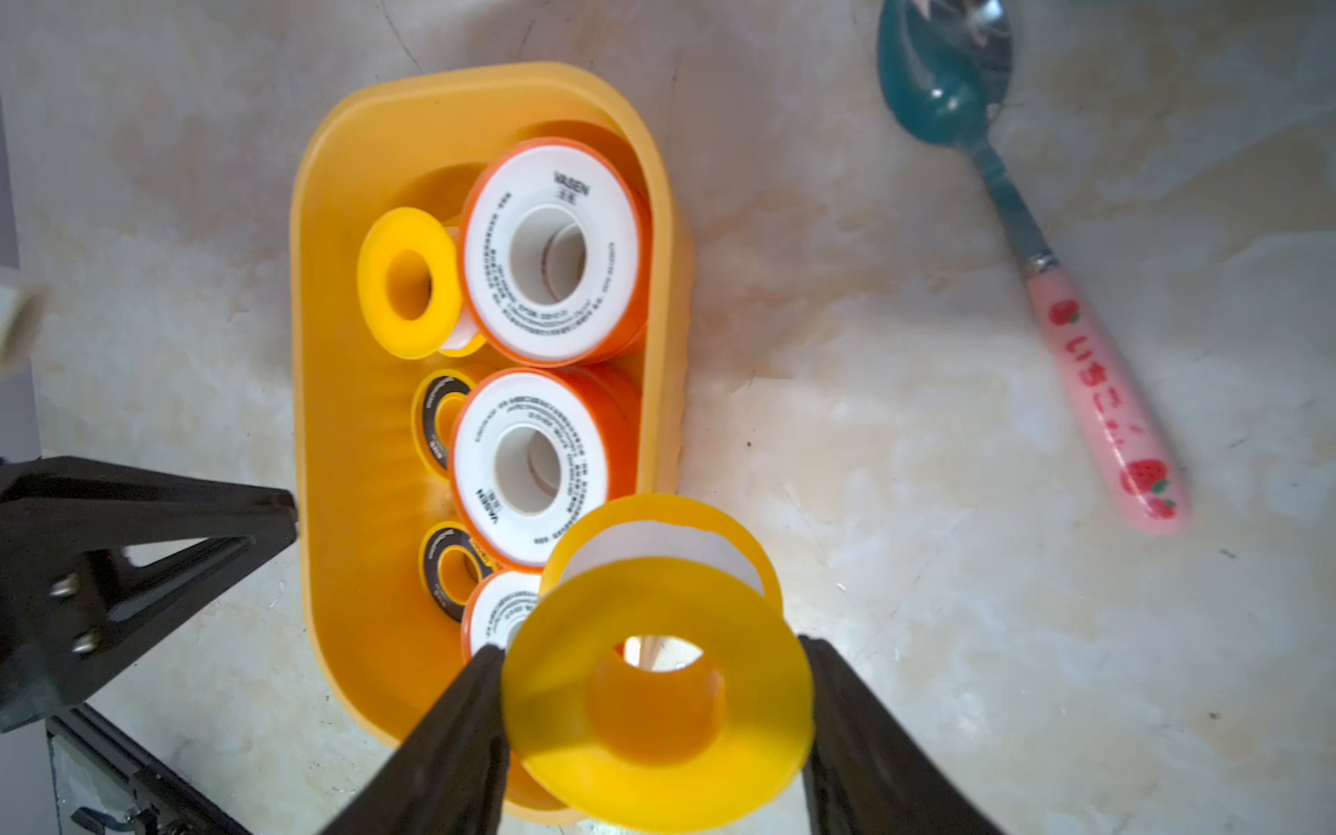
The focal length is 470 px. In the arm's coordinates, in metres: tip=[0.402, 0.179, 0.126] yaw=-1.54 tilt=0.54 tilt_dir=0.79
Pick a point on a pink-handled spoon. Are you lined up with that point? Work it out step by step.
Pink-handled spoon: at (1106, 419)
Spot straight below the gripper: (756, 514)
Gap right in the image ≈ 0.107 m
Gap up in the image ≈ 0.044 m
Image right, in the arm's axes = (cos(yaw), sin(yaw)) = (cos(-1.54), sin(-1.54)) = (0.031, -1.000)
Image up, in the arm's axes = (-sin(yaw), cos(yaw)) = (1.000, 0.031)
Move = gap right × image right + gap up × image up = 0.107 × (0.031, -1.000) + 0.044 × (1.000, 0.031) = (0.047, -0.106) m
New position = tip + move = (0.402, 0.179) + (0.047, -0.106) = (0.449, 0.073) m
Distance to move = √(0.047² + (-0.106)²) = 0.116 m
Lined up (within 0.02 m)? 0.116 ≥ 0.02, so no
